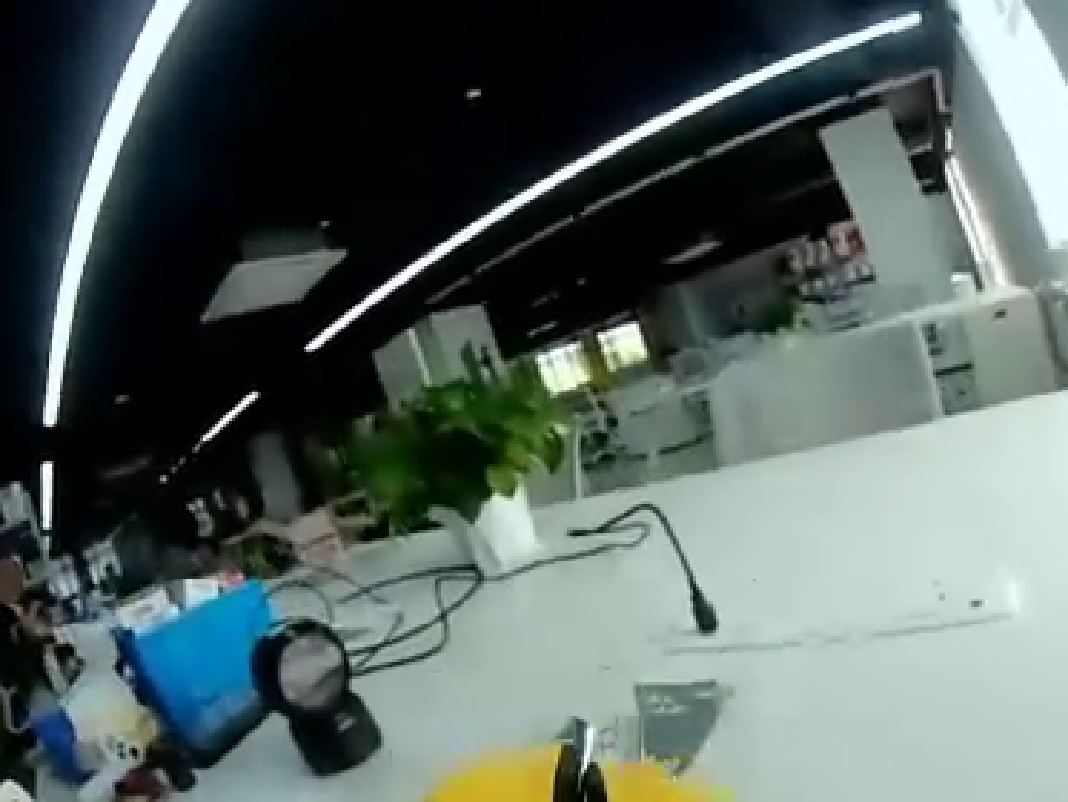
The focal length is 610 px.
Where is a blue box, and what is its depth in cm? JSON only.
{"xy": [193, 671], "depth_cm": 62.6}
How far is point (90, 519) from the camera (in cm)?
448.0
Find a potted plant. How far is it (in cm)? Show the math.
Location: (448, 453)
Endpoints: (395, 528), (556, 408)
Span in pixels = sqrt((556 - 395)^2 + (528 - 408)^2) = 201 px
True span: about 31.9 cm
Distance = focal length * true span / span in pixels = 610 * 31.9 / 201 = 96.8 cm
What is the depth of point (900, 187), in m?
4.45
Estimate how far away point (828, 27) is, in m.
2.87
